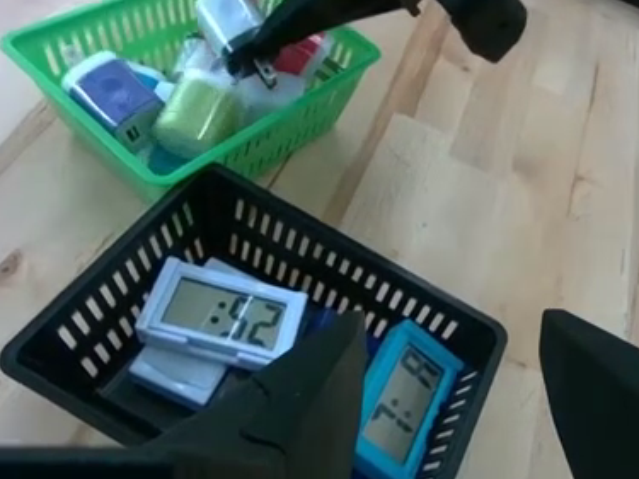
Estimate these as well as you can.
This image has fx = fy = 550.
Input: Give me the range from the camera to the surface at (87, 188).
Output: 30.4 centimetres from the camera.
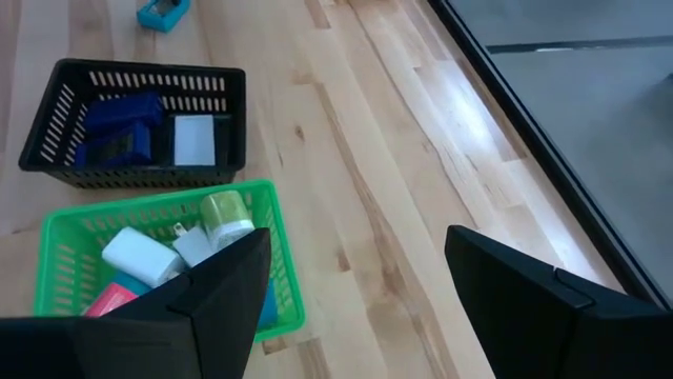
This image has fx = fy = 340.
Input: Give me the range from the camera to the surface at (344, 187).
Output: 34.5 centimetres from the camera.
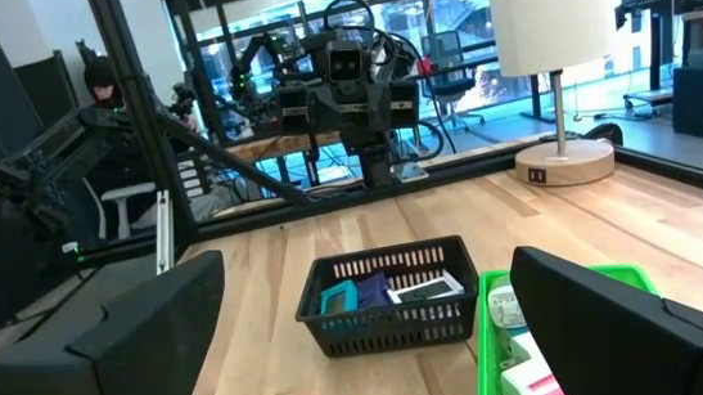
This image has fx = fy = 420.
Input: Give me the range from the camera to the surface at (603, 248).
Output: 44.5 centimetres from the camera.
